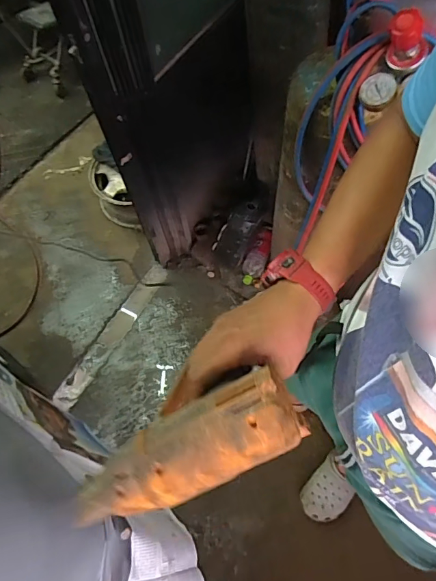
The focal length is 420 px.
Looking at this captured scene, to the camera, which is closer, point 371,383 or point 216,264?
point 371,383

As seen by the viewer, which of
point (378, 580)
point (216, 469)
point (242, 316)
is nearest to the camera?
point (216, 469)

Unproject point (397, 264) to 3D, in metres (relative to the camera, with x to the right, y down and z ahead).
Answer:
(0.140, -0.021, 0.332)

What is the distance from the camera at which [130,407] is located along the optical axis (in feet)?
4.74

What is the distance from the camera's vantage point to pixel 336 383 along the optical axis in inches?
18.49

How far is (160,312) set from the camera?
1.59 meters

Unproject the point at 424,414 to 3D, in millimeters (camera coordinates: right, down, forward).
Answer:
(162, 97, 340)

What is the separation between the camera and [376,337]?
0.37 m

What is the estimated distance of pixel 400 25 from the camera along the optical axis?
2.256ft

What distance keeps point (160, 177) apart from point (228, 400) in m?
1.30

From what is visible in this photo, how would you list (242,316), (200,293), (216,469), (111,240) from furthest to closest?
(111,240)
(200,293)
(242,316)
(216,469)

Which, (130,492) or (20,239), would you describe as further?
(20,239)

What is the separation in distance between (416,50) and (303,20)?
0.45m

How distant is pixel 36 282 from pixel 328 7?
1439mm

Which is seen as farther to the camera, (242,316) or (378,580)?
(378,580)

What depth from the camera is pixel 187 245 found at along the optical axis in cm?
164.9

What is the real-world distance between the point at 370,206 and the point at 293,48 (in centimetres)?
90.4

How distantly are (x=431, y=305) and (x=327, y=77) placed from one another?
688mm

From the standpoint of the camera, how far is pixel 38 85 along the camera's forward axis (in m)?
2.15

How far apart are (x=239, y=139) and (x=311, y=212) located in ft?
2.19

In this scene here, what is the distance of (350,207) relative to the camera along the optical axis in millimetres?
429

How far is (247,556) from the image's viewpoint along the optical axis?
1.26 metres

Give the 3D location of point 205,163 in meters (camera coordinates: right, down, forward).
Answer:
(-0.053, -0.504, 1.618)
